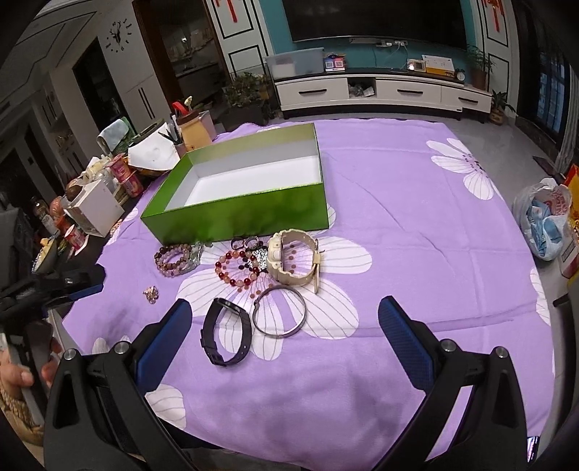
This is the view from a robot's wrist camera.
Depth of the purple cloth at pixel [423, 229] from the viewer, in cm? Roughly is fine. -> 25 cm or so.
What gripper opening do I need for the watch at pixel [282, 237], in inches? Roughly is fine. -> Approximately 2 in.
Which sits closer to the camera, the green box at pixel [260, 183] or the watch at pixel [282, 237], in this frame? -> The watch is closer.
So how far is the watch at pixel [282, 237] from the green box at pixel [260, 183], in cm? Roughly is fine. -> It comes to 17 cm.
